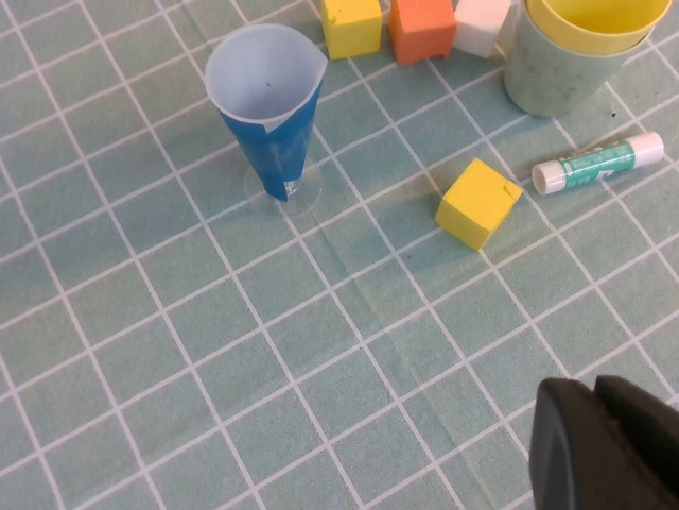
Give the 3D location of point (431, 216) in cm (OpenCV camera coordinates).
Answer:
(5.8, -3.0, 41.7)

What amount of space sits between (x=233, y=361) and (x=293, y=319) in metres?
0.044

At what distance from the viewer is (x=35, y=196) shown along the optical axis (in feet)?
1.412

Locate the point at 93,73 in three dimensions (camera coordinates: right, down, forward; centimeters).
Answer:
(-17.6, -13.4, 46.3)

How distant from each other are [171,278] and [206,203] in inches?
2.18

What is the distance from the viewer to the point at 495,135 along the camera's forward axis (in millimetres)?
435

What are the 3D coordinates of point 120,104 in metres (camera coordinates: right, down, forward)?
(-0.154, -0.110, 0.454)

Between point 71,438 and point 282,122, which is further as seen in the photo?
point 71,438

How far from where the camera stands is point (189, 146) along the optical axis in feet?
1.451

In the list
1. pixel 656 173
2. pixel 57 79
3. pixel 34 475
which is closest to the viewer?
pixel 34 475

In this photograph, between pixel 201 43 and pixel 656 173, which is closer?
pixel 656 173

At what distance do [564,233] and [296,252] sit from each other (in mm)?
172

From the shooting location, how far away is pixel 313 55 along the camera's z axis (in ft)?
1.058

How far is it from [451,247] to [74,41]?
309 millimetres

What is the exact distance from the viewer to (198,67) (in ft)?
1.522

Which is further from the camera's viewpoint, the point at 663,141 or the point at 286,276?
the point at 663,141

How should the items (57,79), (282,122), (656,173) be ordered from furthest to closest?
1. (57,79)
2. (656,173)
3. (282,122)

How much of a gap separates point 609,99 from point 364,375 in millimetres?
254

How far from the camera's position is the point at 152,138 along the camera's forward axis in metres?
0.444

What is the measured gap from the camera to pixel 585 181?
0.413m

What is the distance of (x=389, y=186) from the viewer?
42.3 cm

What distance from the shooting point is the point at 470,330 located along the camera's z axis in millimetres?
394
